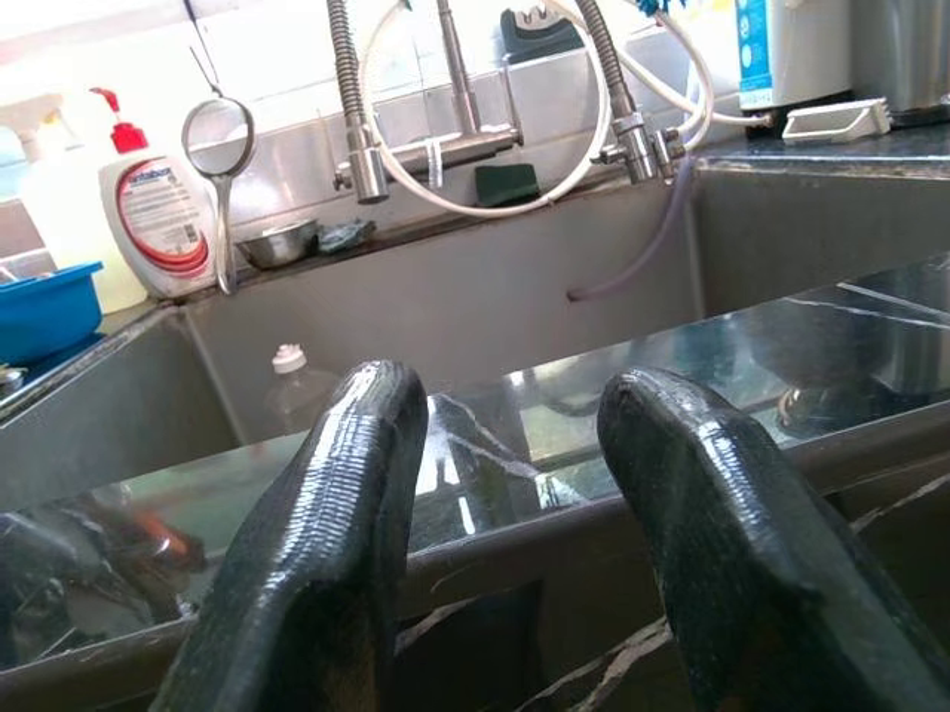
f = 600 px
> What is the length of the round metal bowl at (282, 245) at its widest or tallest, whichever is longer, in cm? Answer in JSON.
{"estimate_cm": 7}
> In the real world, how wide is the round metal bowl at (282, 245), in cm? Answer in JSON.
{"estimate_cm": 3}
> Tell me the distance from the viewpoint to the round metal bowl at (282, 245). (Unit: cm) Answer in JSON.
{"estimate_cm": 57}
